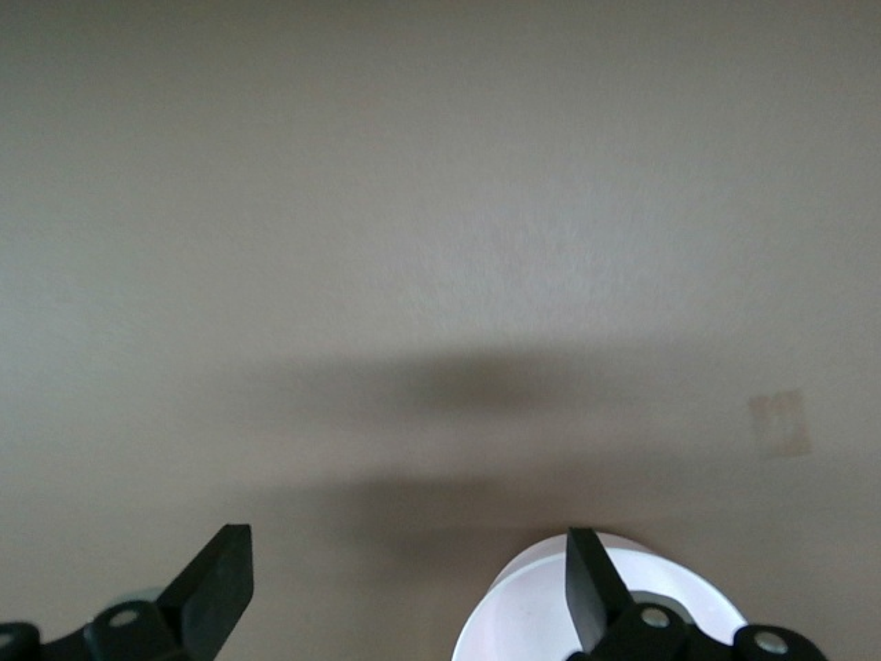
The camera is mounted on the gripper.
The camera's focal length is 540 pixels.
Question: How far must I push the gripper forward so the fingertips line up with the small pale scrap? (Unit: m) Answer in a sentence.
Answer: Looking down the gripper's axis, the fingertips are behind the small pale scrap by 0.075 metres.

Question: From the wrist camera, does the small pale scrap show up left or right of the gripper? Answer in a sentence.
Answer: The side of the gripper that the small pale scrap is on is the right.

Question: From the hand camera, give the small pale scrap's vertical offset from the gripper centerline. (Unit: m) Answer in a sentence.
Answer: In the eye-in-hand camera, the up/down gap between the gripper's aim and the small pale scrap is 0.021 metres up.

